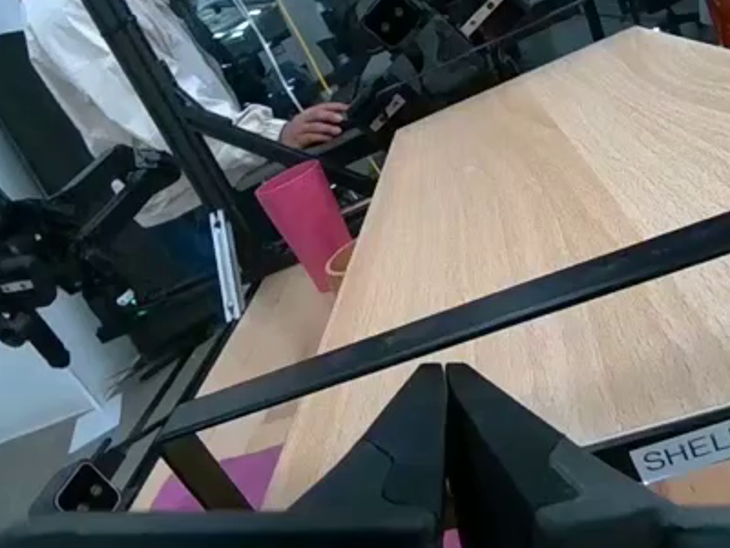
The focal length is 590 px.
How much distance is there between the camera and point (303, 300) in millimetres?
677

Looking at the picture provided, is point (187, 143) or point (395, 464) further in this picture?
point (187, 143)

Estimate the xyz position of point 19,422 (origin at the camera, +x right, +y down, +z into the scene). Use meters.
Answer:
(-1.909, 0.823, 3.325)

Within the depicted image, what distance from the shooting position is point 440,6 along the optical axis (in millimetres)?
577

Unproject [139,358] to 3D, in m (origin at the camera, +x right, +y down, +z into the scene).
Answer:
(-1.305, 0.494, 3.486)

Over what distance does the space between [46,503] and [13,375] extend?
10.688ft

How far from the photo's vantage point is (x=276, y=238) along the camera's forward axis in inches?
33.36

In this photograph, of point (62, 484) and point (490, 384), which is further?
point (62, 484)

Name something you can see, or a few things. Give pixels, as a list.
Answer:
- label [729,441]

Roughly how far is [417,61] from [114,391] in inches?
128.45

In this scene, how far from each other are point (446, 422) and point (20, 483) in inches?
125.01

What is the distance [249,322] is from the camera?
0.698 meters

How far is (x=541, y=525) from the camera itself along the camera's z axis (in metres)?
0.055

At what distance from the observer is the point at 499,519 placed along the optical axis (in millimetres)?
68

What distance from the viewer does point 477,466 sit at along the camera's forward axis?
0.256 feet

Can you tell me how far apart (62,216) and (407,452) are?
878mm

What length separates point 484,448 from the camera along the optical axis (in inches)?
2.88

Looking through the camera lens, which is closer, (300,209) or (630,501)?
(630,501)
